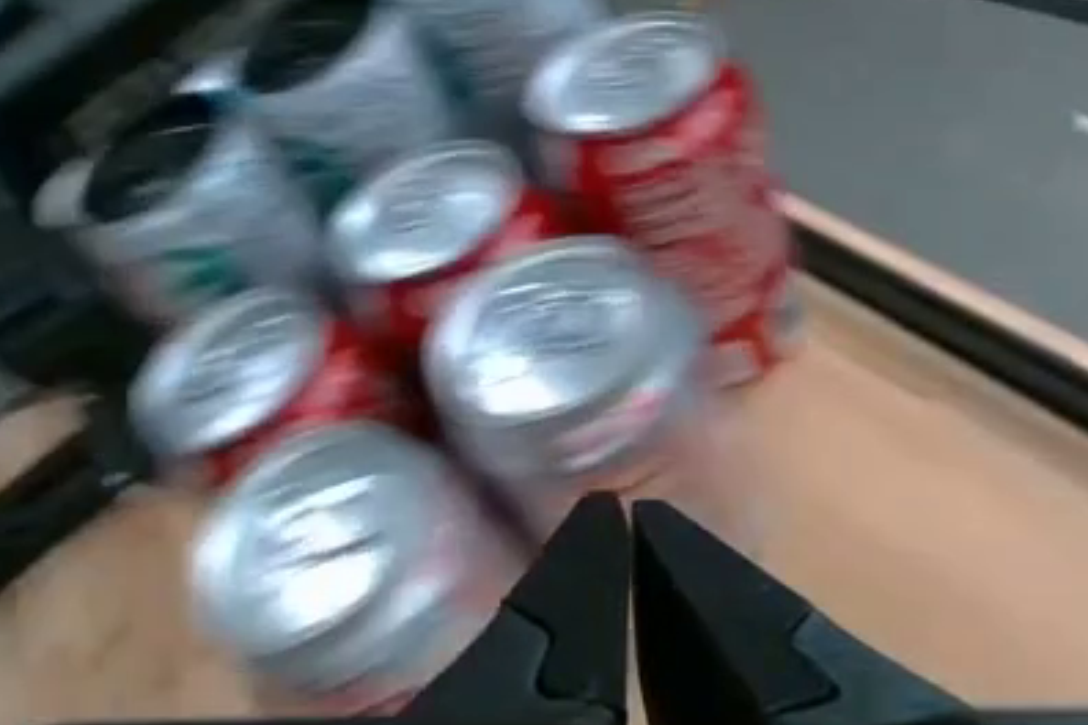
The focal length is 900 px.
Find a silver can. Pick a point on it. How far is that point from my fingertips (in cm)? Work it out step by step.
Where the fingertips would meet: at (646, 531), depth ≈ 10.9 cm
Silver can: at (199, 229), depth ≈ 25.6 cm
Forward = object depth − fingertip depth = 25.6 − 10.9 = 14.7 cm
Right of the fingertips ≈ -11.4 cm
Down from the fingertips ≈ -6.2 cm
Total distance = √(forward² + right² + down²) = √(14.7² + (-11.4)² + (-6.2)²) = 19.6 cm
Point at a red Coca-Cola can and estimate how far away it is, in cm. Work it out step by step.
Pixel: (265, 372)
Edge pixels: (132, 419), (371, 347)
Apparent size = √((371 − 132)² + (419 − 347)²) = 250 px
Actual size ≈ 6.8 cm
Depth = focal length × actual size ÷ apparent size = 900 × 6.8 ÷ 250 = 24.5 cm
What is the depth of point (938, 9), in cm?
192.3
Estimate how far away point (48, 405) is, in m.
0.748
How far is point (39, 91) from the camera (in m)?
0.838
